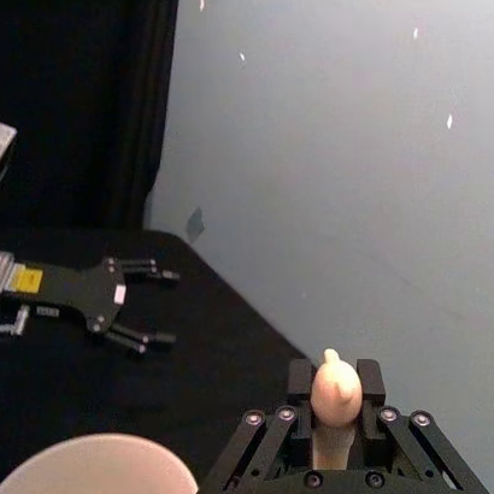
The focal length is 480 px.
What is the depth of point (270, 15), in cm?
73.1
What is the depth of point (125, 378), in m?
0.535
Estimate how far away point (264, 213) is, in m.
0.748
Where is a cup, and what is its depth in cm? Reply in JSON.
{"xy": [87, 465], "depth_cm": 35.0}
